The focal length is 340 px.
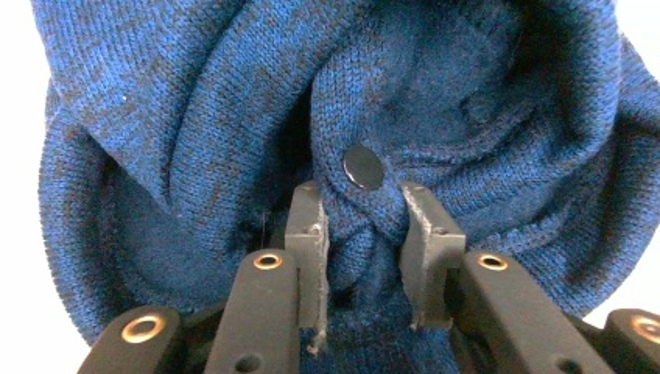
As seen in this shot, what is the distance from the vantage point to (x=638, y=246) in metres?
0.091

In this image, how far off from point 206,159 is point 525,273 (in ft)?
0.256

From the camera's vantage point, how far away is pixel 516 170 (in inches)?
3.69

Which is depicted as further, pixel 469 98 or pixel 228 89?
pixel 469 98

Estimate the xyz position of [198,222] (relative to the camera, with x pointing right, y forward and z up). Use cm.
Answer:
(-3.5, 9.1, -0.9)

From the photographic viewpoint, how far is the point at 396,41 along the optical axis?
100 mm

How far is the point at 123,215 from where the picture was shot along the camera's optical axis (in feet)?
0.352

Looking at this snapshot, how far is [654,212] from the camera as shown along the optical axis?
91 mm

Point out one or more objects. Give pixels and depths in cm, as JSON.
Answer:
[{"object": "small black round stud", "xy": [363, 167], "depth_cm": 9.0}, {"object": "hat", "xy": [195, 116], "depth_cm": 8.6}]

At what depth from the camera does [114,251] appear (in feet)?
0.350

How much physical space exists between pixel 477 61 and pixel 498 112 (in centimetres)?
1.7

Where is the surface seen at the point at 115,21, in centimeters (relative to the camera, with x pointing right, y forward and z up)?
(-5.7, 8.9, 4.4)

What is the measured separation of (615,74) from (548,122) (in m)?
0.018

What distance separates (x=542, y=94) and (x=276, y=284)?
0.089 metres

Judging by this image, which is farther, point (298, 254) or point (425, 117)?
point (425, 117)

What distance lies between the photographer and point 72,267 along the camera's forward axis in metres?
0.093

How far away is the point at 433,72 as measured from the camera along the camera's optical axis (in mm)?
98
